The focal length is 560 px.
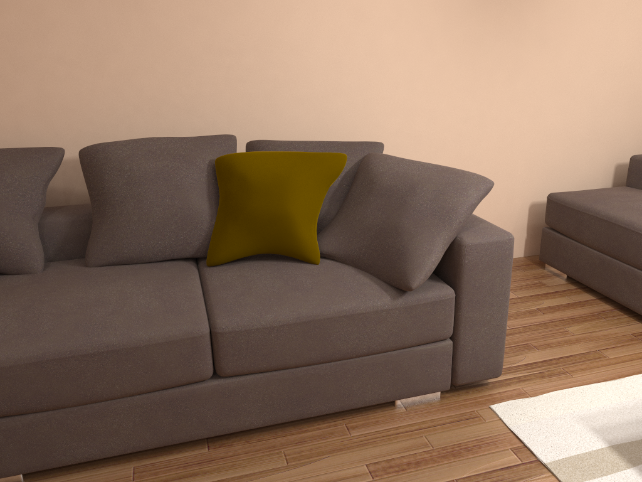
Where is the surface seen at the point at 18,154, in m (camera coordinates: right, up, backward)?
(-1.48, 0.43, -2.72)

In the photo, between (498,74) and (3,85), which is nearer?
(3,85)

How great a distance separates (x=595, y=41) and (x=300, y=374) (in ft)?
10.2

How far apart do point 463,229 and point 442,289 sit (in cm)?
28

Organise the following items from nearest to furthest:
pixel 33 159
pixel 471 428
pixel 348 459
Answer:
pixel 348 459 → pixel 471 428 → pixel 33 159

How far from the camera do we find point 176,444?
227 centimetres

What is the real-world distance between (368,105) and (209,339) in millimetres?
1981

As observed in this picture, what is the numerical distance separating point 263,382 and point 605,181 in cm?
323

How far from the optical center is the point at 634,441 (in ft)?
7.22

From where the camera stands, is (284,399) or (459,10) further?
(459,10)

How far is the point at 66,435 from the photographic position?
2047mm

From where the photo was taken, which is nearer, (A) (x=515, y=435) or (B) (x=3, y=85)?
(A) (x=515, y=435)

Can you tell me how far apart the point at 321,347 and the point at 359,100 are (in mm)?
1806

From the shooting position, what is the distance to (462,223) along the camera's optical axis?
2.31 m

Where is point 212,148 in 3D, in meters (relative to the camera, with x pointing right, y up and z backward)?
(-0.55, 0.47, -2.82)

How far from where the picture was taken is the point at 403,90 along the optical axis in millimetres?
3515

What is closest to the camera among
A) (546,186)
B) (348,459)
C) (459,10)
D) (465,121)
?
(348,459)

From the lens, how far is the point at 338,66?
3355mm

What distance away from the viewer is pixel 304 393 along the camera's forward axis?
2.27 meters

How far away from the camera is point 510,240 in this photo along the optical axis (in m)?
2.33

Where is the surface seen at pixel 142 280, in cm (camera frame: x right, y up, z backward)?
(-78, -17, -244)

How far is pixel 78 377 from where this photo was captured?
1982 millimetres

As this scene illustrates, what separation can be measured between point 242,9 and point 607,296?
2.72 meters
